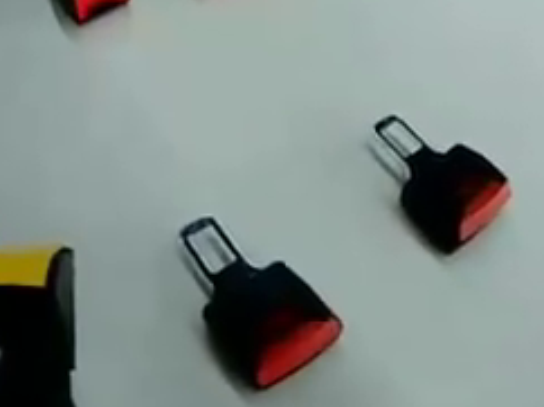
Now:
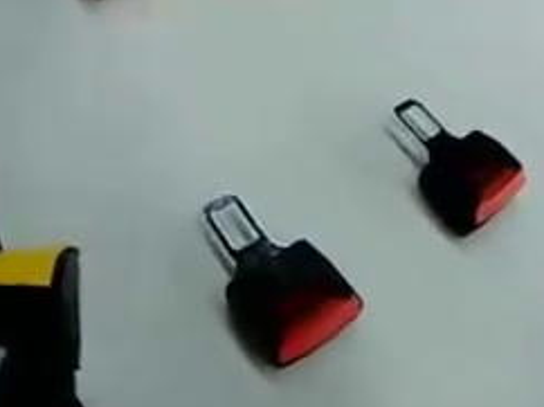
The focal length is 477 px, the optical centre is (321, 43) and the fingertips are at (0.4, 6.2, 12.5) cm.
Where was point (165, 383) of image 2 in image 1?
[147, 405]
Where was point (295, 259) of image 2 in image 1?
[272, 281]
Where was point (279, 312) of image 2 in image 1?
[257, 335]
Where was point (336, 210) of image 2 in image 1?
[316, 229]
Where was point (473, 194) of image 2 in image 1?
[457, 209]
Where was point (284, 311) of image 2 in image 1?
[262, 333]
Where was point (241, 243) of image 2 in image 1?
[218, 266]
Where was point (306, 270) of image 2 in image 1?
[283, 292]
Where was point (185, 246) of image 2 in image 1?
[165, 267]
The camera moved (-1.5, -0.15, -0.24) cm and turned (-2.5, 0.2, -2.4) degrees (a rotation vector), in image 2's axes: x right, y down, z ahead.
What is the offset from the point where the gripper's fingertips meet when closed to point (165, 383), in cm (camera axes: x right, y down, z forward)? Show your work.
Match in image 1: (147, 405)
Lens distortion: too large to triangulate
Depth by eye ≈ 16.7 cm
Right of the camera ≈ -7.1 cm
Down from the camera ≈ 15.4 cm
Offset = (right, down, depth) - fingertips = (-7.1, 15.4, 16.7) - (0.4, 6.2, 12.5) = (-7.5, 9.2, 4.2) cm
Is that point where the fingertips would close? no
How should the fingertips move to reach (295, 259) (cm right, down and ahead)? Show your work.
Match in image 1: (272, 281)
Lens distortion: too large to triangulate
Depth by eye ≈ 19.9 cm
Right of the camera ≈ -1.2 cm
Down from the camera ≈ 9.7 cm
Offset = (right, down, depth) - fingertips = (-1.2, 9.7, 19.9) - (0.4, 6.2, 12.5) = (-1.6, 3.5, 7.4) cm
Is that point where the fingertips would close? no
